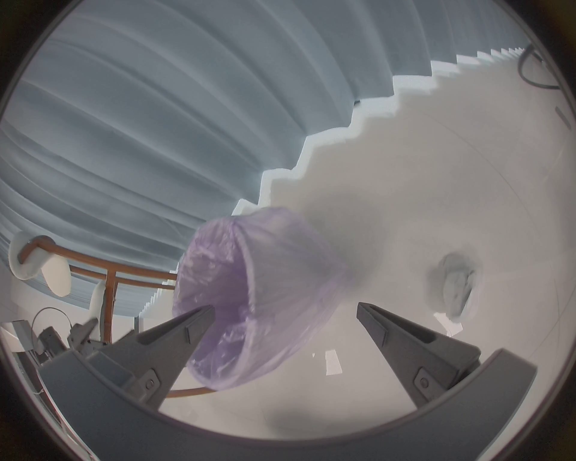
For this image, determine the depth of point (295, 89). Reply in plain English.
Approximately 322 mm.
Give me the depth of point (146, 227). Reply in plain English.
Somewhere near 507 mm.
Please verify whether the lens is less than 800 mm from point (328, 189). (yes/no)
Yes
